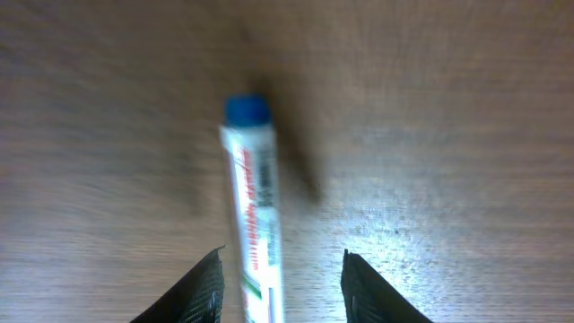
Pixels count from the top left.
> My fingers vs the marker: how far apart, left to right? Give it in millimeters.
Left 11 millimetres.
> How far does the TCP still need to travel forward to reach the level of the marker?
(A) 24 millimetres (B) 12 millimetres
B
